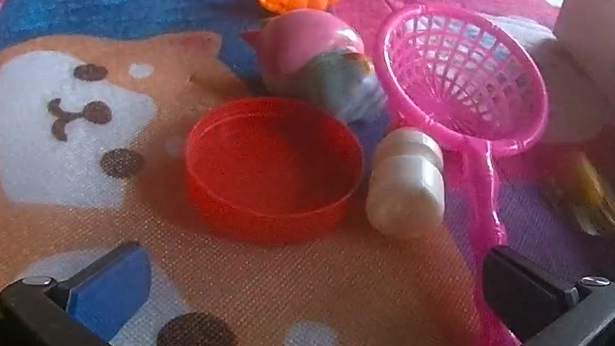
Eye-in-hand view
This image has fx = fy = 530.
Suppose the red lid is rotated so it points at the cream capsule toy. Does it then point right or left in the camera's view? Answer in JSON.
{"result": "right"}
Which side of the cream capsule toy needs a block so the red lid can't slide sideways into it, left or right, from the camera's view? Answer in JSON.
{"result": "left"}
